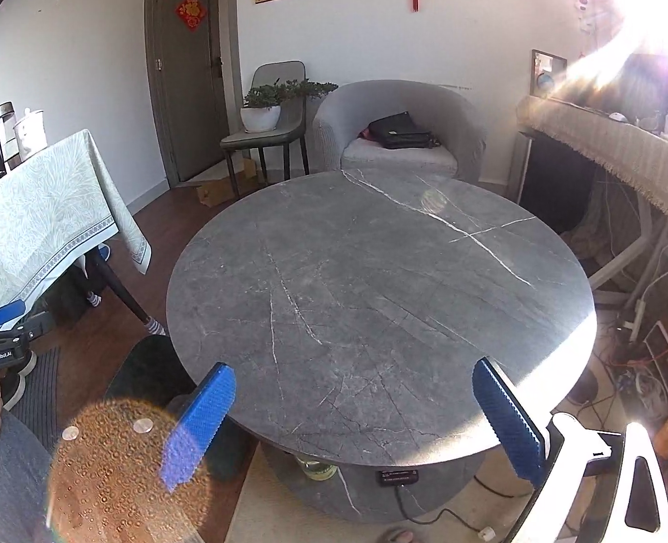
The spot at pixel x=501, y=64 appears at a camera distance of 1.16 m.
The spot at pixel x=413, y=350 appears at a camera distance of 0.20 m.
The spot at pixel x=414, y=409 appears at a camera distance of 0.16 m.
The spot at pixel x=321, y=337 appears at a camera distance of 0.22 m.
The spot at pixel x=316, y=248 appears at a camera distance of 0.32 m.
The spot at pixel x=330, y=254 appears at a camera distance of 0.31 m.
